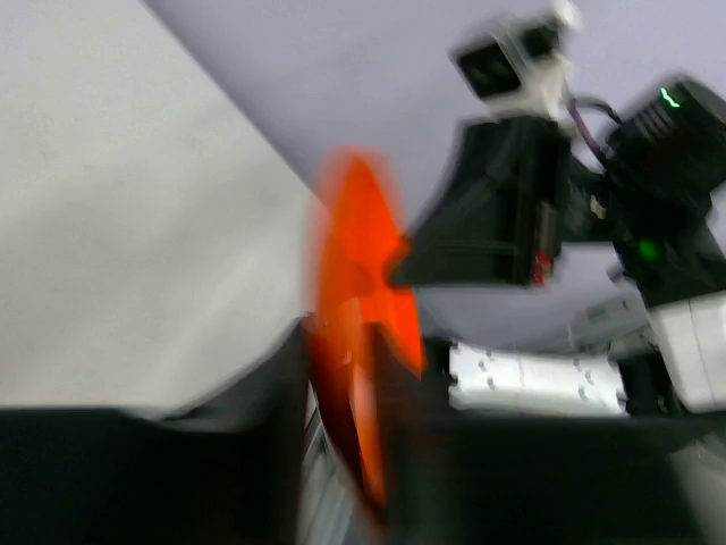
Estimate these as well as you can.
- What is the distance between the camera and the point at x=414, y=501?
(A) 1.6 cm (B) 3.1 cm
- (B)
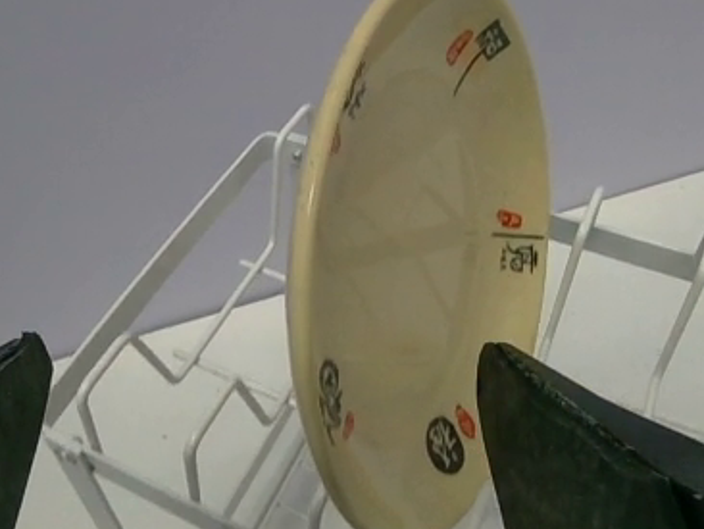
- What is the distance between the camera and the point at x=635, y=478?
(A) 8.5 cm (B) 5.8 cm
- (A)
